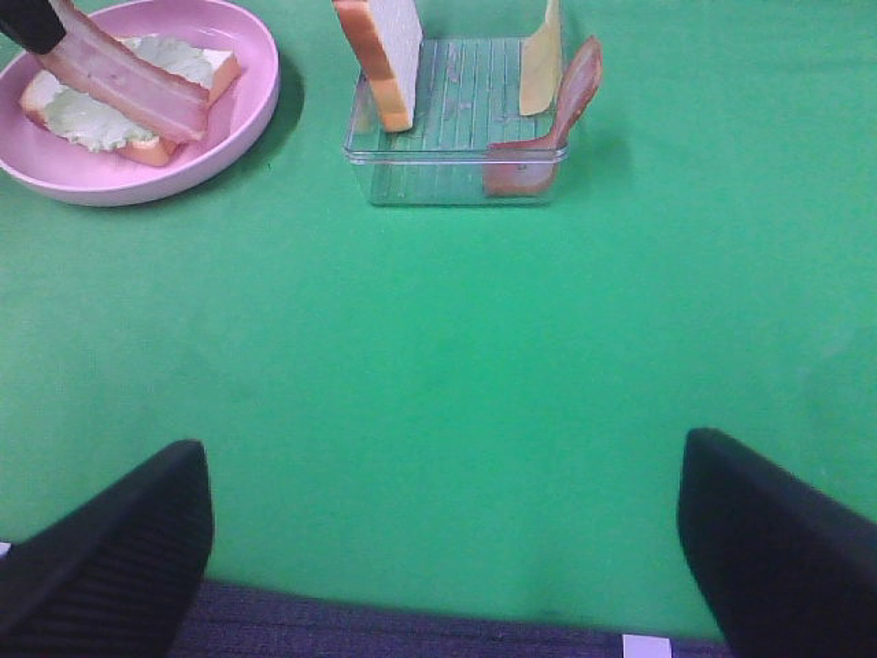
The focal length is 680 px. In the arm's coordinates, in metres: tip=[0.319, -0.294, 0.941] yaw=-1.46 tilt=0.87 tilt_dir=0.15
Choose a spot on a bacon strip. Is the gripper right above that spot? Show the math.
Bacon strip: pixel (87, 61)
Going straight down, the gripper lands at: (446, 604)
Error right in the picture ~ -0.208 m
Error up in the picture ~ 0.291 m
Picture right, in the arm's axes = (cos(yaw), sin(yaw)) = (cos(-1.46), sin(-1.46)) = (0.111, -0.994)
Picture up, in the arm's axes = (-sin(yaw), cos(yaw)) = (0.994, 0.111)
Move = error right * picture right + error up * picture up = -0.208 * (0.111, -0.994) + 0.291 * (0.994, 0.111) = (0.266, 0.239) m
New position = tip + move = (0.319, -0.294) + (0.266, 0.239) = (0.585, -0.055) m
Distance to move = sqrt(0.266**2 + 0.239**2) = 0.358 m
Lined up (within 0.02 m)? 0.358 >= 0.02, so no
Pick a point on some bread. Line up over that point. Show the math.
Bread: pixel (381, 28)
Going straight down, the gripper lands at: (446, 604)
Error right in the picture ~ -0.037 m
Error up in the picture ~ 0.318 m
Picture right, in the arm's axes = (cos(yaw), sin(yaw)) = (cos(-1.46), sin(-1.46)) = (0.111, -0.994)
Picture up, in the arm's axes = (-sin(yaw), cos(yaw)) = (0.994, 0.111)
Move = error right * picture right + error up * picture up = -0.037 * (0.111, -0.994) + 0.318 * (0.994, 0.111) = (0.312, 0.072) m
New position = tip + move = (0.319, -0.294) + (0.312, 0.072) = (0.631, -0.222) m
Distance to move = sqrt(0.312**2 + 0.072**2) = 0.320 m
Already lined up (within 0.02 m)? 0.320 >= 0.02, so no
